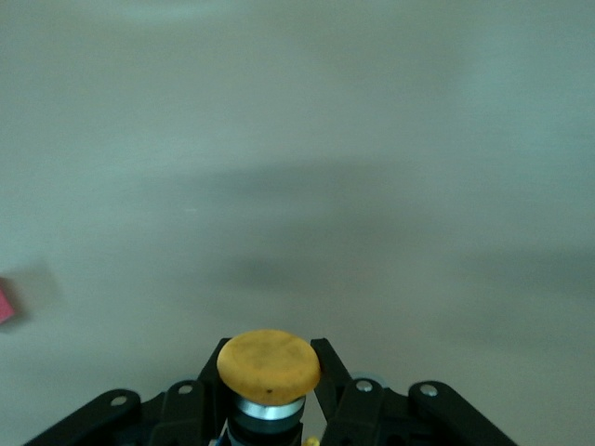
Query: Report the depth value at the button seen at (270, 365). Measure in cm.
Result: Maybe 12.3 cm.
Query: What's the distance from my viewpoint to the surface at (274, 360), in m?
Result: About 0.125 m from the camera.
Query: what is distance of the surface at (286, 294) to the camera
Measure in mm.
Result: Roughly 344 mm from the viewpoint.
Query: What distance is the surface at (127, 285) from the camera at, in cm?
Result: That's 40.2 cm.
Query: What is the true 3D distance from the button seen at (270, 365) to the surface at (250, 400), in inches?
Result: It's about 0.5 in.
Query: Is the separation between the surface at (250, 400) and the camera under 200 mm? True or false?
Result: True
